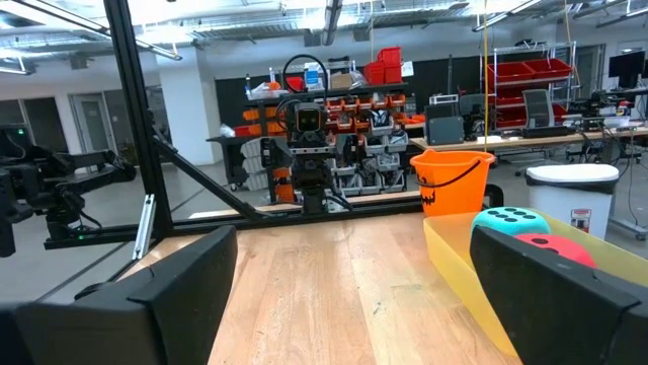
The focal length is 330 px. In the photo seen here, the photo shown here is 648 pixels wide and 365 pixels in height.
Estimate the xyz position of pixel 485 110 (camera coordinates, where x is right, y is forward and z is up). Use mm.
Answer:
(1249, 2544, 577)

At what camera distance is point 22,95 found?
4.84 metres

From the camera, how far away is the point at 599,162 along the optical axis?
2.58m

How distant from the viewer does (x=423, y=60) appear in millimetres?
4887

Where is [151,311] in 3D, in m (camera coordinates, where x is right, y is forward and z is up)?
(-0.033, 0.062, -0.024)

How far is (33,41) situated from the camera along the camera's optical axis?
4.79 m

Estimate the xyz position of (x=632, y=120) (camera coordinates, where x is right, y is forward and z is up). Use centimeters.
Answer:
(227.0, 239.8, 47.2)

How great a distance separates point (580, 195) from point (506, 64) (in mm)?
3314

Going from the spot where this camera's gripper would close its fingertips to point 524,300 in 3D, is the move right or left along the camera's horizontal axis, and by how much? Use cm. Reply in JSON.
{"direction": "right", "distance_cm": 4.0}

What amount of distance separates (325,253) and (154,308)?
1.813ft

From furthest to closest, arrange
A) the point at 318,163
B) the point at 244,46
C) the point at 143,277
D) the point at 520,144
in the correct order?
the point at 244,46
the point at 520,144
the point at 318,163
the point at 143,277

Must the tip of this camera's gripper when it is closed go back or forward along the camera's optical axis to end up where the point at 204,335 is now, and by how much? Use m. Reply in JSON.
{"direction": "back", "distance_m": 0.026}

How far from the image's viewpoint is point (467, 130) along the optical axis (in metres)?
2.46

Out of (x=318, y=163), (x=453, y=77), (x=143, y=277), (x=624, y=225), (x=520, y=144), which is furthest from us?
(x=453, y=77)

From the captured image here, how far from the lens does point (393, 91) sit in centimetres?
226.1

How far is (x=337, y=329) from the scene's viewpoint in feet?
1.30

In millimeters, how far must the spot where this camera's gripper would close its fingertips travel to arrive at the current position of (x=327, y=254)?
507

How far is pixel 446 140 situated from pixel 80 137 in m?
5.33

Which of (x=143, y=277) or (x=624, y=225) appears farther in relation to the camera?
(x=624, y=225)

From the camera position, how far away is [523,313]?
3.23 inches

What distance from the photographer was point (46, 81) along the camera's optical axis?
15.941ft

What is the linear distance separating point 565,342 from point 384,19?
5447 mm

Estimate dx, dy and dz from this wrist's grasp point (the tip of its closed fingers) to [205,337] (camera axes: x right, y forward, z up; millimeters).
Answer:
(-42, -26, -21)

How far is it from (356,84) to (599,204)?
1622 mm

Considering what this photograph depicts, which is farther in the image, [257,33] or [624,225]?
[257,33]

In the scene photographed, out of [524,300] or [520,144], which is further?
[520,144]

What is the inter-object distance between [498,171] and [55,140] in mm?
6401
